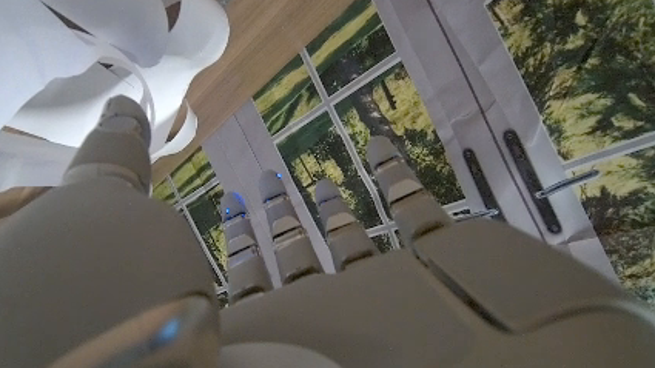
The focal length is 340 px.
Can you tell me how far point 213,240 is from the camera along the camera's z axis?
2.329 ft

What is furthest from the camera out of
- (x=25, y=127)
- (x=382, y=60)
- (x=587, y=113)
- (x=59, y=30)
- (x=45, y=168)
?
(x=382, y=60)

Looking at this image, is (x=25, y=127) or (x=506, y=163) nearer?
(x=25, y=127)

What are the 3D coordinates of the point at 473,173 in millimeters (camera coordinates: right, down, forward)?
(177, -12, 481)

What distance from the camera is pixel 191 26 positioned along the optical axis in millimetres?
202

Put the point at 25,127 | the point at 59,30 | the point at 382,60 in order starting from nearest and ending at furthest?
1. the point at 59,30
2. the point at 25,127
3. the point at 382,60

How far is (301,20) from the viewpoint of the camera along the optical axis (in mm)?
428

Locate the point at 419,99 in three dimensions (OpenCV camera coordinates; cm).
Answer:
(11.6, -10.4, 49.3)

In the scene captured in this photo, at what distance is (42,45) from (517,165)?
473mm

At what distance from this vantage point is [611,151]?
0.426 m

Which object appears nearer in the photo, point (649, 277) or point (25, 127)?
point (25, 127)

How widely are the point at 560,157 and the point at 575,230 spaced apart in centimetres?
8.0

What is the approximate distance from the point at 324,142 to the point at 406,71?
0.493ft

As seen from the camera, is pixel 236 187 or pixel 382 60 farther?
pixel 236 187

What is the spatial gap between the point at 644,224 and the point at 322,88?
0.389m

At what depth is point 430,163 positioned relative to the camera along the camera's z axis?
19.87 inches

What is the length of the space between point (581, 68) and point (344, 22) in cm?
27.2

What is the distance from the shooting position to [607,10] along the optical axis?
1.325 feet

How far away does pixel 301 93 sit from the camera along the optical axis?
0.554m

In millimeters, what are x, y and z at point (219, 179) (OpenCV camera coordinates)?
(-219, -9, 659)

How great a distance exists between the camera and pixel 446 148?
49.2cm

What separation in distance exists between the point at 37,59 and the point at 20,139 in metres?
0.056

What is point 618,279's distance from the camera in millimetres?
450
